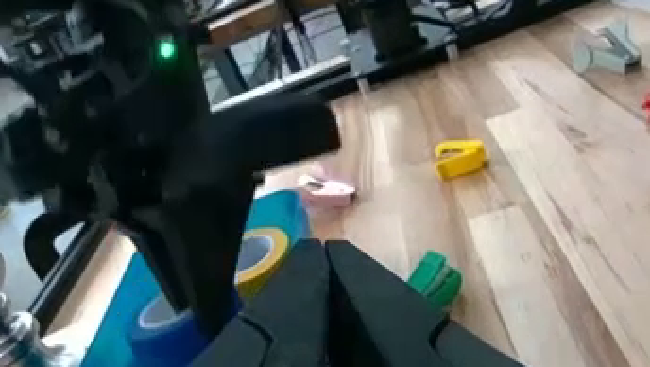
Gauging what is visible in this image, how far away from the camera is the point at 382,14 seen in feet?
2.38

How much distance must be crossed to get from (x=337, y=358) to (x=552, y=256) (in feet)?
0.95

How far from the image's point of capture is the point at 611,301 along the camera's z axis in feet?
1.01

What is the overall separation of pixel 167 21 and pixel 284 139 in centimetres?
8.0

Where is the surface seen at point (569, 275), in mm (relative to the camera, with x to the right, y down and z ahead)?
(128, 48, 335)

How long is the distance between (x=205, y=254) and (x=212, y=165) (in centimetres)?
6.1

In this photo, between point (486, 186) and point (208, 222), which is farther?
point (486, 186)

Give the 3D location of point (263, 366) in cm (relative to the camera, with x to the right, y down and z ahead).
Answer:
(-0.7, 1.9, 6.4)

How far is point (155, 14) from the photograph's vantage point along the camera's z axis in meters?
0.26

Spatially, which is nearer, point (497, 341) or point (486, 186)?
point (497, 341)

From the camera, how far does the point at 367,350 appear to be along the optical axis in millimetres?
77

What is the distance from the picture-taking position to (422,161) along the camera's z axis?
50.5 centimetres

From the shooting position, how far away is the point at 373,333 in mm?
74

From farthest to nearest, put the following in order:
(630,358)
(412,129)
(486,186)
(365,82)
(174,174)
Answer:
(365,82), (412,129), (486,186), (630,358), (174,174)

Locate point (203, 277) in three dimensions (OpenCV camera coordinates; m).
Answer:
(-0.057, 0.043, 0.280)

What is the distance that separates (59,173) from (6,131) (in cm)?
2.8

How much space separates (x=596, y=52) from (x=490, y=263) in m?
0.27

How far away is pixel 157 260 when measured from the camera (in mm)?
292

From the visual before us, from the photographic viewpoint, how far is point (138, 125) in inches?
9.94

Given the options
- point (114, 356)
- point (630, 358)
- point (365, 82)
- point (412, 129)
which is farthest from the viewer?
point (365, 82)

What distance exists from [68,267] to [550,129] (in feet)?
1.63

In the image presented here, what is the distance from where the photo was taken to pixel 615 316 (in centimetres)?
30.1

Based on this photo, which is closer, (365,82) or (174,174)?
(174,174)
